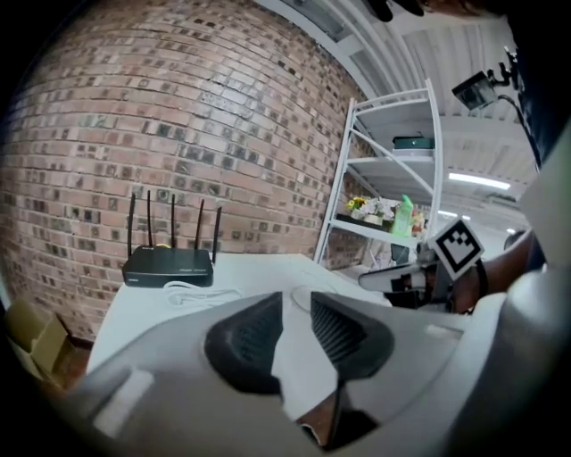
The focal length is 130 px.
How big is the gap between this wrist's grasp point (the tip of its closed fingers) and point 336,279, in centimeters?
54.1

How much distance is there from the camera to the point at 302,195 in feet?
2.432

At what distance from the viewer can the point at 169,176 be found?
37.4cm

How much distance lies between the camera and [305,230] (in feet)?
2.688

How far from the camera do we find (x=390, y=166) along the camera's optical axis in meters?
0.633

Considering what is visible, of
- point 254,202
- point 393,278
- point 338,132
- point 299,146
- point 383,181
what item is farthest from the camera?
point 383,181

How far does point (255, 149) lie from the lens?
53.5cm

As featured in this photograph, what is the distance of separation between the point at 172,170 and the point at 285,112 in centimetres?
57.7

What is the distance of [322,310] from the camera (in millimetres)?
94

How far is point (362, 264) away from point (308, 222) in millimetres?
1109

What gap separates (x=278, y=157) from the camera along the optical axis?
0.606m

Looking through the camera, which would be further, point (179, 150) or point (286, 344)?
point (179, 150)

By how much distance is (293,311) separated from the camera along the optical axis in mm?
324

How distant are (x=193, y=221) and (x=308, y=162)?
0.645 metres

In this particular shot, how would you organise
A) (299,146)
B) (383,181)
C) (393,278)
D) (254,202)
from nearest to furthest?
(393,278), (254,202), (299,146), (383,181)

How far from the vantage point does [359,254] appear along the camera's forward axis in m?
1.385

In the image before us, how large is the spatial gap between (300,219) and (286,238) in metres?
0.138

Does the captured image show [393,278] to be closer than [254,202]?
Yes

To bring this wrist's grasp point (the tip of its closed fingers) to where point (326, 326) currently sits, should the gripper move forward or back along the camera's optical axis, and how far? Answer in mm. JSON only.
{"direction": "back", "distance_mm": 24}

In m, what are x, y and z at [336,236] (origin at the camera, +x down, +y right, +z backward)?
(0.070, 0.364, -1.013)

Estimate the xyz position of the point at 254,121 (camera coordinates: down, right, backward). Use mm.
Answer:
(-468, -157, -494)

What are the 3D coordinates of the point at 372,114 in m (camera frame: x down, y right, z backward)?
(-0.790, 0.577, -0.685)

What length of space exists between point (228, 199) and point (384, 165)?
860 mm

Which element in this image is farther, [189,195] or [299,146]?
[299,146]

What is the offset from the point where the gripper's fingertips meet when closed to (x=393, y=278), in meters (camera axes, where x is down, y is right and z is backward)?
(0.021, 0.141, -0.050)

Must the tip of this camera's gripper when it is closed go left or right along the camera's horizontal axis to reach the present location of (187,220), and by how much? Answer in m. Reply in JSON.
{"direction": "left", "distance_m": 0.410}

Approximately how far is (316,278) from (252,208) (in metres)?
0.424
